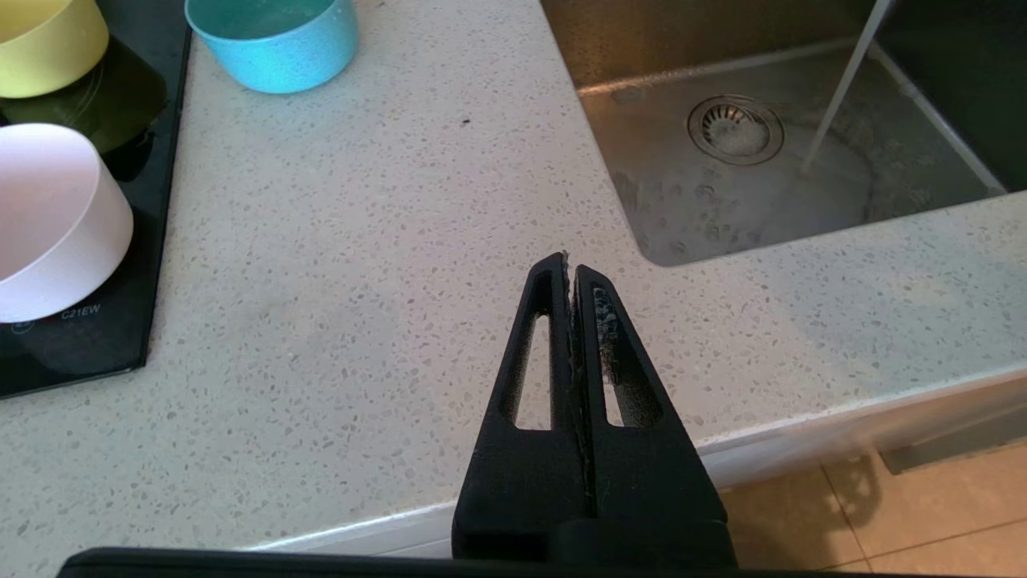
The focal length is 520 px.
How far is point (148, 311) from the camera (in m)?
0.304
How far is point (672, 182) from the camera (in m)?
0.638
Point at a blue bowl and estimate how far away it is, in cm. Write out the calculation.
Location: (279, 41)
Edge pixels: (209, 46), (356, 46)
Span in the image = 356 − 209 = 147 px
True span ≈ 9.8 cm
Depth = focal length × true span ÷ span in the image = 520 × 9.8 ÷ 147 = 34.7 cm
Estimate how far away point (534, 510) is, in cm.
7.3
